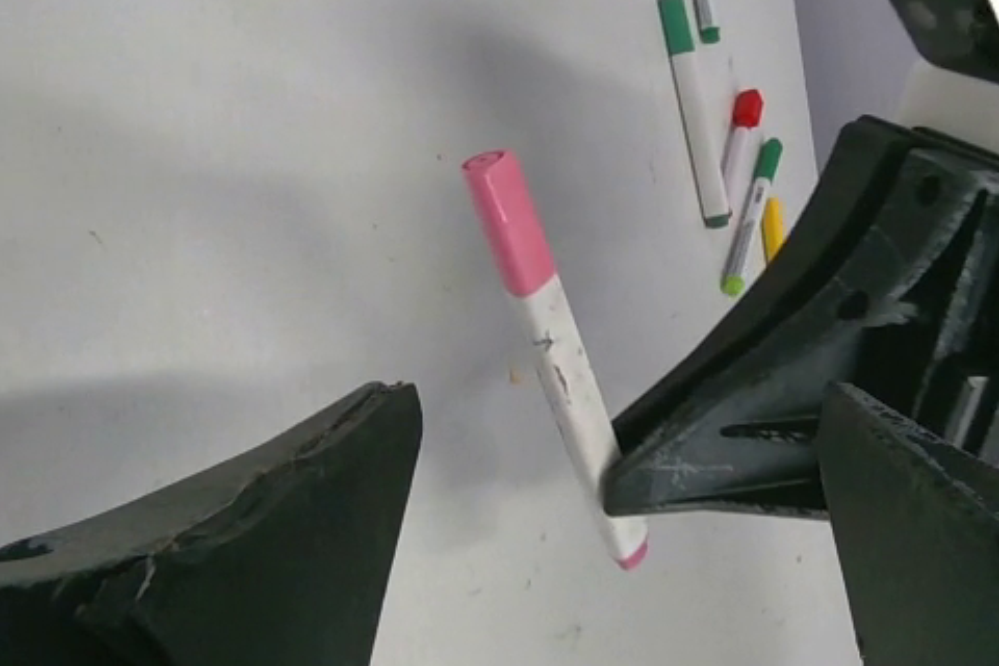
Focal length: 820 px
Give the straight-line distance between the pen seen at x=766, y=173 and the tool tip. No need to be exact.
0.38 m.
Verify: TCP axis passes within 0.05 m of the green cap seen at x=675, y=17.
No.
What distance along the pointing axis separates the jaws from the pink cap seen at x=494, y=173? No need to be exact.
0.05 m.
The gripper must shift which way to line up with the pink cap seen at x=494, y=173, left or right?
Left.
